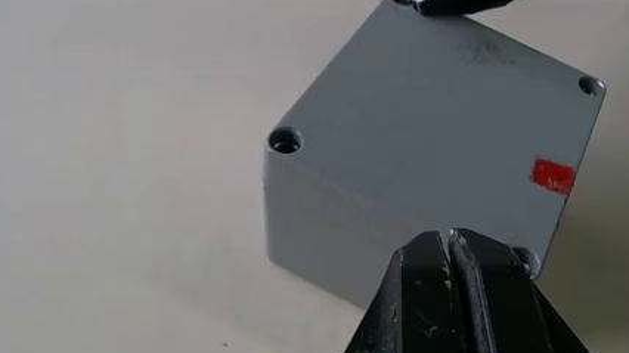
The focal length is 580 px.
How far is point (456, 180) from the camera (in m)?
0.141
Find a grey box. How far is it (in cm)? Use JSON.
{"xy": [439, 126], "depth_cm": 15.0}
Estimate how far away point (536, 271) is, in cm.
13.1
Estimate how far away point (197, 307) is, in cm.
16.9
